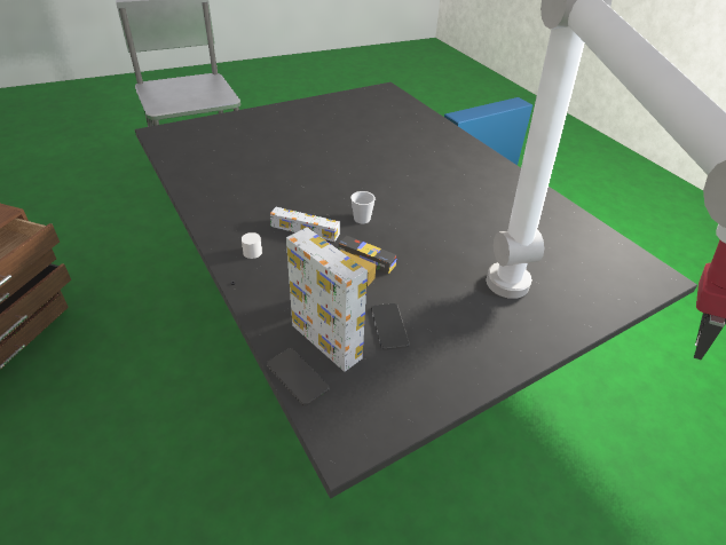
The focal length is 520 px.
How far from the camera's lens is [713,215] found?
2.136 feet

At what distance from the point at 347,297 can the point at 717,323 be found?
604mm

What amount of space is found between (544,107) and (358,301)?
561 millimetres

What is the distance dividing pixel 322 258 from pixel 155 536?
1006 mm

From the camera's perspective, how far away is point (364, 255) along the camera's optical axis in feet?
4.652

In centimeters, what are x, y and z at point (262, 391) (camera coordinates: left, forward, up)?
(35.0, 184.3, -41.3)

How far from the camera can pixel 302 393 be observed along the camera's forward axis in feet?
3.646

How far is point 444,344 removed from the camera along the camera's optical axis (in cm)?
123.5

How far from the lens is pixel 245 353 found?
1.964 meters

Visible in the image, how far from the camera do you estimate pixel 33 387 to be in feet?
5.991

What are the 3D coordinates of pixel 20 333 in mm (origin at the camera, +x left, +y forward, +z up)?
(1221, 1900, -217)

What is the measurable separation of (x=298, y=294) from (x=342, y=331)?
14.7cm

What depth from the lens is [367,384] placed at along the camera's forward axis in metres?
1.143

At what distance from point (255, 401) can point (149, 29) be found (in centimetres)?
189.1

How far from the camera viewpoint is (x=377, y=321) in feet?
4.169

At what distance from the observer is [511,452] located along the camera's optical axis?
5.565ft

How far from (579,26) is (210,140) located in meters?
1.406

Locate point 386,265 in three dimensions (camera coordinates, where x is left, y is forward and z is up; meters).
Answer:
(-0.063, 1.395, 0.020)
